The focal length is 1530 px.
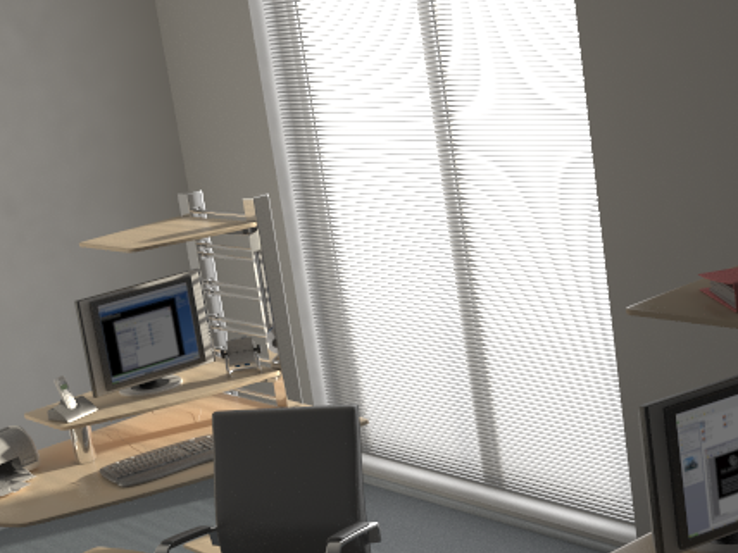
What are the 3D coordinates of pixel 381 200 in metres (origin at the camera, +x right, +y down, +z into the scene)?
(0.06, -0.34, 6.83)

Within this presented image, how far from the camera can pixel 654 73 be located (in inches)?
205

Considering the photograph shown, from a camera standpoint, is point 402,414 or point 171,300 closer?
point 171,300

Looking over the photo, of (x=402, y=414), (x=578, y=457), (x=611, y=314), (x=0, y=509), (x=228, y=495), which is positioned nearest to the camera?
(x=228, y=495)

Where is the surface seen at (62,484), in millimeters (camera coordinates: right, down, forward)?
(-1086, 740, 5389)

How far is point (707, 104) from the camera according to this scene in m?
5.06

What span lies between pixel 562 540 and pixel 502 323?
902 millimetres

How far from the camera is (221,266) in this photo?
25.2ft

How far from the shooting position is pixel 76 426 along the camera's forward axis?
5.55 meters

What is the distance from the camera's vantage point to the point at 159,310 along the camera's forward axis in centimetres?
580

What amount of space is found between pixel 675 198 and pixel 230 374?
71.4 inches

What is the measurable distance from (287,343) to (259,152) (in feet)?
5.07

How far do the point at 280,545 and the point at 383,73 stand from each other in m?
2.38

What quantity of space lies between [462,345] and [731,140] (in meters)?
1.79

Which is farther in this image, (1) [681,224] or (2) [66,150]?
(2) [66,150]

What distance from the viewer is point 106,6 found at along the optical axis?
7.37m

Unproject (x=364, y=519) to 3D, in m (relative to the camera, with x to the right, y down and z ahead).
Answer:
(-0.01, 0.75, 4.73)

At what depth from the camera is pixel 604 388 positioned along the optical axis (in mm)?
5854

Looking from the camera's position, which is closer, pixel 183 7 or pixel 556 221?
pixel 556 221

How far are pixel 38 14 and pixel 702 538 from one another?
464 cm

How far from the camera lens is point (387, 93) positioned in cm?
642

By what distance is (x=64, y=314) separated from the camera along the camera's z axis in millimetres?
7352

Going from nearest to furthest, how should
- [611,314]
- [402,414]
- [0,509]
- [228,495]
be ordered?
[228,495], [0,509], [611,314], [402,414]
